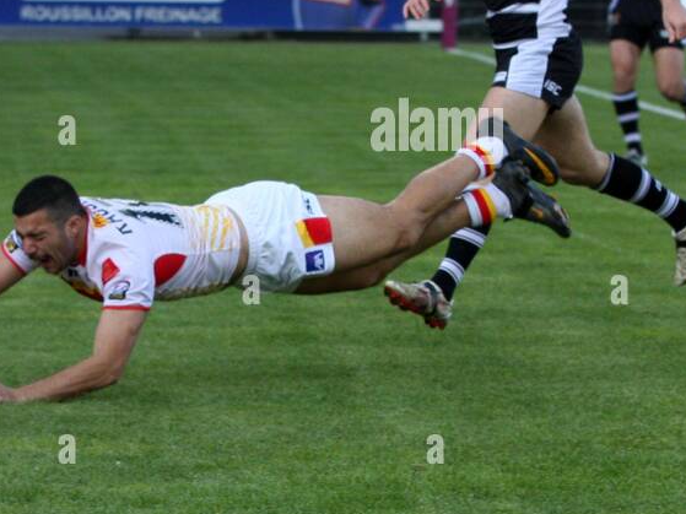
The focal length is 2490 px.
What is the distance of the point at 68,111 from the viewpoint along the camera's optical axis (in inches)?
858

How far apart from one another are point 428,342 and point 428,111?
11.8 m

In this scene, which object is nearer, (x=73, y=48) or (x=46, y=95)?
(x=46, y=95)

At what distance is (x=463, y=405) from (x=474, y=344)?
1.39 meters

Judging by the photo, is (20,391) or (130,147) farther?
(130,147)

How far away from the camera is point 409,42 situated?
107ft

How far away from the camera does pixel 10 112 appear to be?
70.3 feet

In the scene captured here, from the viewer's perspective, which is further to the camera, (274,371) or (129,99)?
(129,99)

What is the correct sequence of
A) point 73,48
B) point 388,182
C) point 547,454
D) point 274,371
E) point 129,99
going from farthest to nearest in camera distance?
point 73,48 → point 129,99 → point 388,182 → point 274,371 → point 547,454

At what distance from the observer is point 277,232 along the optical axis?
360 inches

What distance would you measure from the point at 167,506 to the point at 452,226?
2897 mm

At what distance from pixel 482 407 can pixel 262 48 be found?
22812mm

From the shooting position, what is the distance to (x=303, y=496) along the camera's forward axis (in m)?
7.36

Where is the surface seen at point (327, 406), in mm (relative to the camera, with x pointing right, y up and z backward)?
(-56, -527, -8792)

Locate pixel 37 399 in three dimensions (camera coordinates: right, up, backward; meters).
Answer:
(-1.05, -0.49, -8.66)

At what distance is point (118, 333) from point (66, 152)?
31.2 feet

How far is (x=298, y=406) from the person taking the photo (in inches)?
346

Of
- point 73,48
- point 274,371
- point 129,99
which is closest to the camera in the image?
point 274,371

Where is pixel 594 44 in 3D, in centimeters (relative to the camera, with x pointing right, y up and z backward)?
(340, 287, -3349)

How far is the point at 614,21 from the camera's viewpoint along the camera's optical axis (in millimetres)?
17946

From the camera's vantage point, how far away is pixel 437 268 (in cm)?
1179

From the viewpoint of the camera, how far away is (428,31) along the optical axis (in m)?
33.5

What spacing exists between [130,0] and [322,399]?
23978 millimetres
